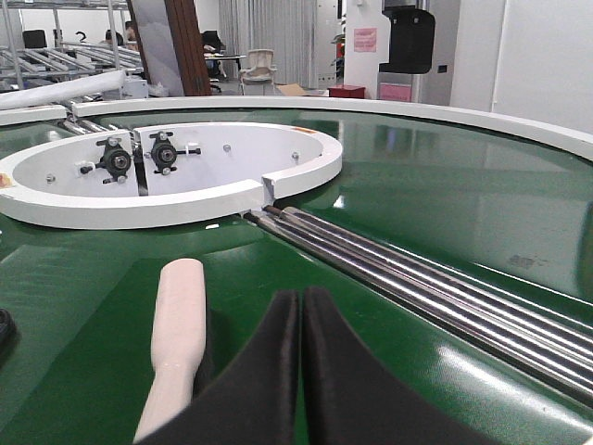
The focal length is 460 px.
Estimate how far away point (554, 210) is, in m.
0.677
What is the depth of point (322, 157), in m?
0.837
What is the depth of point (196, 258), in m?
0.550
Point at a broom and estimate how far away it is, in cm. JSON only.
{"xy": [177, 324], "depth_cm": 32.2}
